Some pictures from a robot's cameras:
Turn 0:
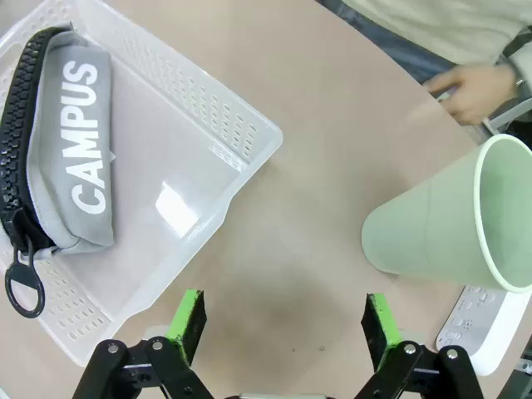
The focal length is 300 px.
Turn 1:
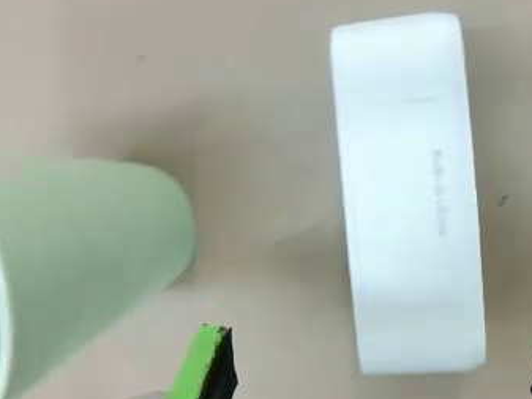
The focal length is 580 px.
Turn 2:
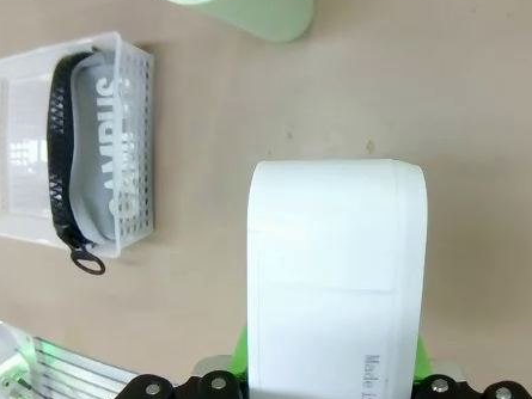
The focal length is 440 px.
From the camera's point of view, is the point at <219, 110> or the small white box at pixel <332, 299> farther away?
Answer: the point at <219, 110>
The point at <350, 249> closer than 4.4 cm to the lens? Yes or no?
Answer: no
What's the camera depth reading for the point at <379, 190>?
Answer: 10.2 cm
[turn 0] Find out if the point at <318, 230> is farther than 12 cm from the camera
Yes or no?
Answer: yes
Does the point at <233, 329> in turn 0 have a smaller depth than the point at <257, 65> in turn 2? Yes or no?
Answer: yes
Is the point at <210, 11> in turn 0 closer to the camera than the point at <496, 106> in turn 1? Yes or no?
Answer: no
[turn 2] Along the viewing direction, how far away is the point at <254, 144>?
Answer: 36.9 cm
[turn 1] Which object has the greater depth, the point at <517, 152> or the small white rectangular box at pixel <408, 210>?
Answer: the point at <517, 152>
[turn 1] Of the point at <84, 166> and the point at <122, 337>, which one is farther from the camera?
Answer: the point at <122, 337>
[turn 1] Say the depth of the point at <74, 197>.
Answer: 18.7 cm
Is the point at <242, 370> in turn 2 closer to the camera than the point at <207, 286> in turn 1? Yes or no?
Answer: yes
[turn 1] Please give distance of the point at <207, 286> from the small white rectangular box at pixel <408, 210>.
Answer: 13.2 cm
